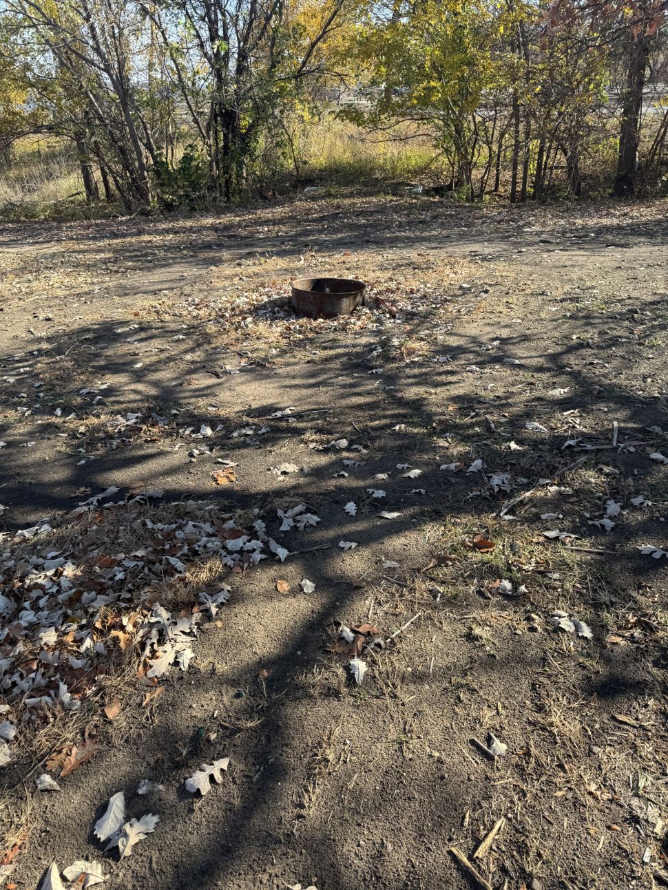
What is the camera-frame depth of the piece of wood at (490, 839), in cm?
201.6
